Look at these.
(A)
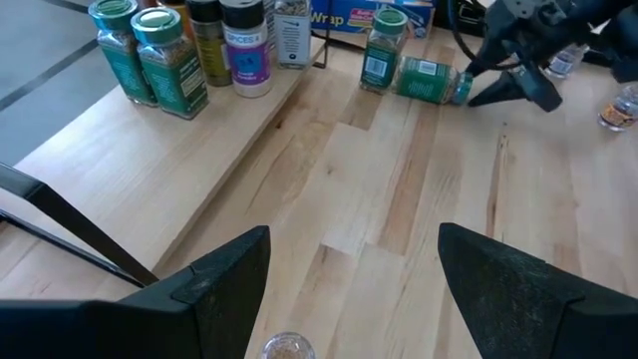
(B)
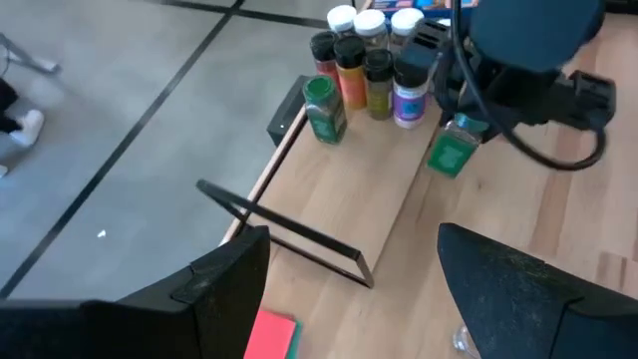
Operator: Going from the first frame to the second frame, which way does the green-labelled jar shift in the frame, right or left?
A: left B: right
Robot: A
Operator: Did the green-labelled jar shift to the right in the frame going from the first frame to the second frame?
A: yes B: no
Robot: B
